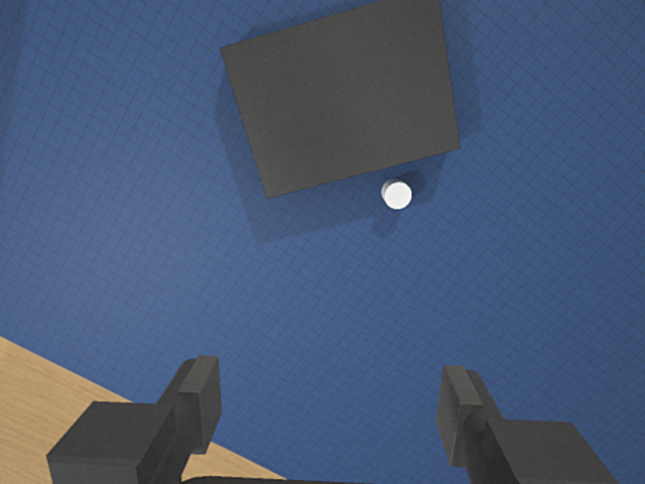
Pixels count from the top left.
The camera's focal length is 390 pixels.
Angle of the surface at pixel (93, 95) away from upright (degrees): 90 deg
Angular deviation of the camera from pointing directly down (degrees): 19 deg
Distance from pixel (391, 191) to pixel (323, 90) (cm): 12.0 cm
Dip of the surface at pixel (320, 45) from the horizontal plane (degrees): 0 deg
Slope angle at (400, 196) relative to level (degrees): 0 deg
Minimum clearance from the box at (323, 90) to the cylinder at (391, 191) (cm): 2.0 cm
